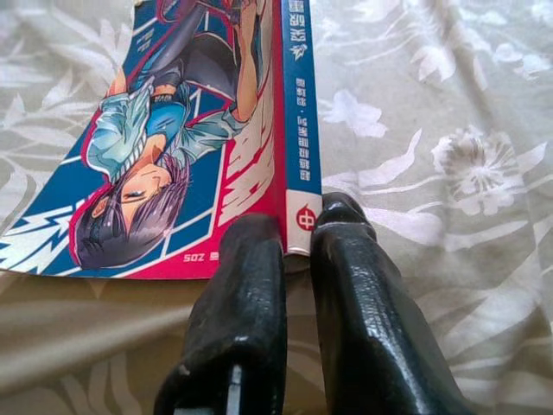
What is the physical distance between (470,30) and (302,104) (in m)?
0.264

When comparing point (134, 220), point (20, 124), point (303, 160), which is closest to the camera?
point (303, 160)

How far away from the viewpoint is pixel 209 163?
0.540 ft

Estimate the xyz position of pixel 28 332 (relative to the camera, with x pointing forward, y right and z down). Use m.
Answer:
(0.156, -0.110, 0.057)

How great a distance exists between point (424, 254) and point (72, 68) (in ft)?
0.830

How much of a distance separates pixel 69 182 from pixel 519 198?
0.855 ft

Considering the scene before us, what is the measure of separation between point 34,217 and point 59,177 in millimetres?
26

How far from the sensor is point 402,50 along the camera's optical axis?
0.876 feet

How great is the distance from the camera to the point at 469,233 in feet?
0.639

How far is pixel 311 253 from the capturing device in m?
0.083

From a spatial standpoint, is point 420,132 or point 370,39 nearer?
point 420,132

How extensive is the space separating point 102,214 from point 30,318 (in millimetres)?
55

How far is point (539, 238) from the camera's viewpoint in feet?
0.653

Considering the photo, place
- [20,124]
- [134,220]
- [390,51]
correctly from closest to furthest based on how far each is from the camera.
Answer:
[134,220] < [20,124] < [390,51]

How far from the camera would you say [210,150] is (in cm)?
17.0

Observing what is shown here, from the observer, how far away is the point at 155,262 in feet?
0.467

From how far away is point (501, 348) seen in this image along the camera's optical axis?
164 millimetres

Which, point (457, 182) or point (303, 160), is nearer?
point (303, 160)

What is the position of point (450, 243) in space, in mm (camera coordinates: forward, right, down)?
(191, 98, 21)

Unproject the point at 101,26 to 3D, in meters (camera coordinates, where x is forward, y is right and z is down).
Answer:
(0.256, -0.127, -0.132)

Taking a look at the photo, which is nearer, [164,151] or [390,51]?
[164,151]

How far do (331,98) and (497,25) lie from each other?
0.177 m

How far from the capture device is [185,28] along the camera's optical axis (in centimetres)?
23.0
